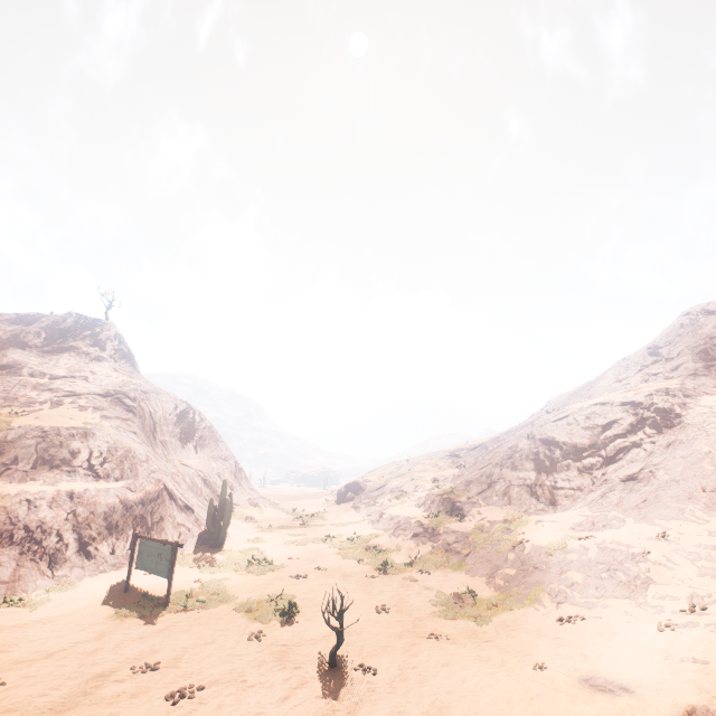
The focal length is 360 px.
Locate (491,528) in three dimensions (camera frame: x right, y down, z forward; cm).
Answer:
(768, 980, 2056)

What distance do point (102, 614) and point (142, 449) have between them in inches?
553

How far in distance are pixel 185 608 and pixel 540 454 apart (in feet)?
78.3

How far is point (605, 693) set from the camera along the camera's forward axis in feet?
25.4

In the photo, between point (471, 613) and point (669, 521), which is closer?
point (471, 613)

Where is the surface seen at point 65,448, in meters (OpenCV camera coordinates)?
(-16.51, 5.08, 20.20)

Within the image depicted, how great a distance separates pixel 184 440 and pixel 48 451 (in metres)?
19.4

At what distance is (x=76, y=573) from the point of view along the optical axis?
51.0 ft

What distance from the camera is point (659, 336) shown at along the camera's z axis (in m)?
35.7

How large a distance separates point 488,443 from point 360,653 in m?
39.7

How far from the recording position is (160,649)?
10.4 m

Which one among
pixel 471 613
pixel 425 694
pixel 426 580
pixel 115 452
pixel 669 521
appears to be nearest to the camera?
pixel 425 694

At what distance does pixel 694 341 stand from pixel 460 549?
93.8ft

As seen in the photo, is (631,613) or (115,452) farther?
(115,452)

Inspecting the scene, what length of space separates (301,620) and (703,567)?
525 inches

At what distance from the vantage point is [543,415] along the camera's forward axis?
3947 centimetres

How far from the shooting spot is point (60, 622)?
11.9 meters

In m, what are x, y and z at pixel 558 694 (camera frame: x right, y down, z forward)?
(4.46, 7.46, 7.95)

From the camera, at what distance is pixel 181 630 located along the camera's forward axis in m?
11.6

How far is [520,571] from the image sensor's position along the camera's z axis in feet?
51.1

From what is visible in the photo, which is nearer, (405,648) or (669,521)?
(405,648)

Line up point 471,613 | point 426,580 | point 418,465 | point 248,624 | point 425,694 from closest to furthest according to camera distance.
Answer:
point 425,694 → point 248,624 → point 471,613 → point 426,580 → point 418,465

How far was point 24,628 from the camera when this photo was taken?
11.5 m
